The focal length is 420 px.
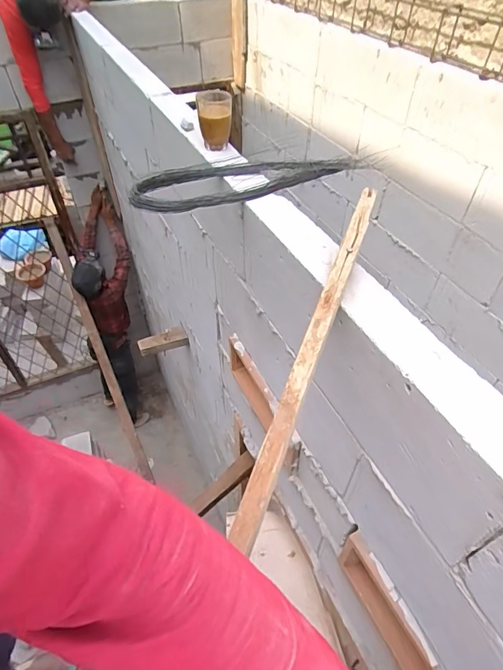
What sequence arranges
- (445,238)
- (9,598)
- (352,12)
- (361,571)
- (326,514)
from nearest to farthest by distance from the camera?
(9,598) < (361,571) < (326,514) < (445,238) < (352,12)

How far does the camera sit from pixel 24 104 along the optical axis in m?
2.096

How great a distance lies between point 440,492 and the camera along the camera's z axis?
48.0 centimetres

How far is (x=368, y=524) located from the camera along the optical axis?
0.723m

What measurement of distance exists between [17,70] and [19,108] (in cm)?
19.8

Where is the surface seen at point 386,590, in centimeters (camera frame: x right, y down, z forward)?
(22.3, 42.2, 68.5)

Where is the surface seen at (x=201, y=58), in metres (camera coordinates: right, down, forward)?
(-0.277, -1.543, 2.321)

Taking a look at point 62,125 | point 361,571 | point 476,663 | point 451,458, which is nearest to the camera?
point 451,458

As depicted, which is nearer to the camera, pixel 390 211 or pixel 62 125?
pixel 390 211

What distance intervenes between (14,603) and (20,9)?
2.288 metres

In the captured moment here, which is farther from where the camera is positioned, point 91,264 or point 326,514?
point 91,264

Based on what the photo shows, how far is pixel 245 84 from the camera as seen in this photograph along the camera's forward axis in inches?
97.31

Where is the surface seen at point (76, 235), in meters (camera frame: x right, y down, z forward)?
(-1.108, -0.633, 2.630)

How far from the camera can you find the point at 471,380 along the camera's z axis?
18.04 inches

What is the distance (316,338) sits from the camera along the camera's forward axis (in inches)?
18.97

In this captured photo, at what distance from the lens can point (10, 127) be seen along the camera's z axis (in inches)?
86.18

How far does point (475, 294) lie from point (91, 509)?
1517 mm

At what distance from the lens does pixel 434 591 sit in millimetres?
635

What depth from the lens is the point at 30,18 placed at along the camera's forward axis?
5.715 ft

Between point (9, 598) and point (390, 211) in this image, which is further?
point (390, 211)

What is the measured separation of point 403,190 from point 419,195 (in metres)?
0.065

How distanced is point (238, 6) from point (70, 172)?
1.326 metres

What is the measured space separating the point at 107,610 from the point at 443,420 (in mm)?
358
